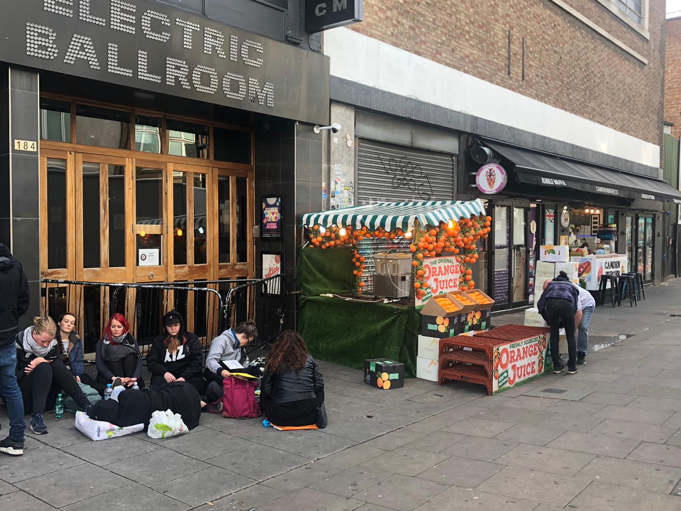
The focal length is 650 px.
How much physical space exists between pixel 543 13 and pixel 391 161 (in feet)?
25.4

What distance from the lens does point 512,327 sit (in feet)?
32.5

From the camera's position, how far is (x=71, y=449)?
5.79m

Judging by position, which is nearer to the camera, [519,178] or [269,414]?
[269,414]

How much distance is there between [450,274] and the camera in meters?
9.67

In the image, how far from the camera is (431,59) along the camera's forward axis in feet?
44.1

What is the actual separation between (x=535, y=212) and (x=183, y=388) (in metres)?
13.4

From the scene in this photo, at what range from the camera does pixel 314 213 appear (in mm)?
10572

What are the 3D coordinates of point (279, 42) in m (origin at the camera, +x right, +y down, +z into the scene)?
(-0.94, -3.27, 9.98)

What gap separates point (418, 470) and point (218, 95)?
5.92 meters

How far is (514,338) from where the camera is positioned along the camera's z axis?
886cm

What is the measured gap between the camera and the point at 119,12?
7.80m

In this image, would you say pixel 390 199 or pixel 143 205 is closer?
pixel 143 205

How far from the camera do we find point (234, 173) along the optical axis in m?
10.8

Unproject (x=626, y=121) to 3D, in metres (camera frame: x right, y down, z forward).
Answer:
(9.98, -4.66, 23.14)

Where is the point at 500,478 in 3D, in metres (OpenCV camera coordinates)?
(1.29, 1.79, 5.25)

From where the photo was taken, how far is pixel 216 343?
7.55 meters

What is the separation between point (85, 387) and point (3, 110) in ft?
10.5

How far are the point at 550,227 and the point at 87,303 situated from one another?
13596 millimetres

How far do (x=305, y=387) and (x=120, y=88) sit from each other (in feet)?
15.2

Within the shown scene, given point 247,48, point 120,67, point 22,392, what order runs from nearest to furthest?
point 22,392, point 120,67, point 247,48

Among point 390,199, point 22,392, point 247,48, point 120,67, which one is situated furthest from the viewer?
point 390,199

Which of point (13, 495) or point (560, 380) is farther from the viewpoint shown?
point (560, 380)
